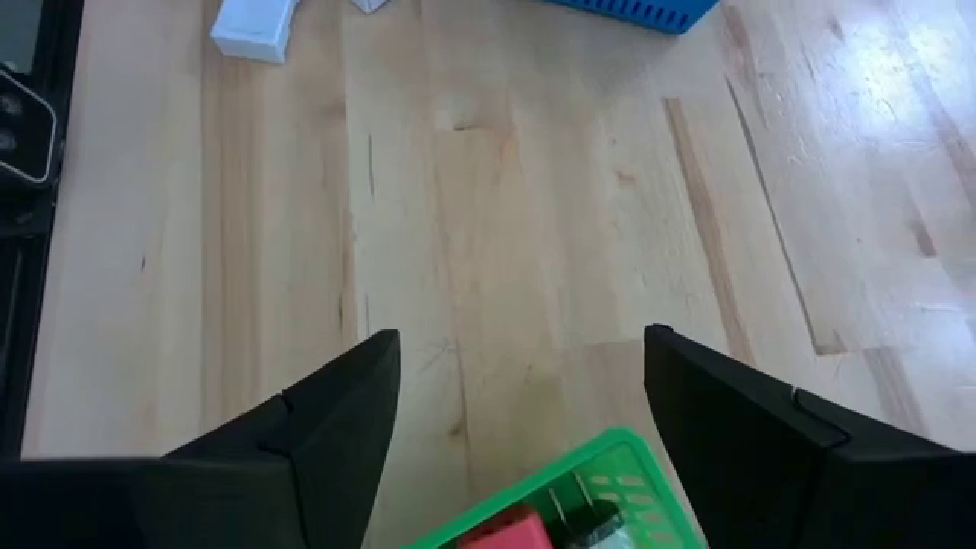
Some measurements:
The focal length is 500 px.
- If a marble started at the white block at (x=252, y=25) and rolled straight toward the left edge of the photo, would it cross the photo's centre line? Answer in JSON.
- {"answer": "no"}
- Looking at a transparency of this image from the side where it reads correctly, is the white block at (x=252, y=25) to the right or left? Answer in JSON.
- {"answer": "left"}
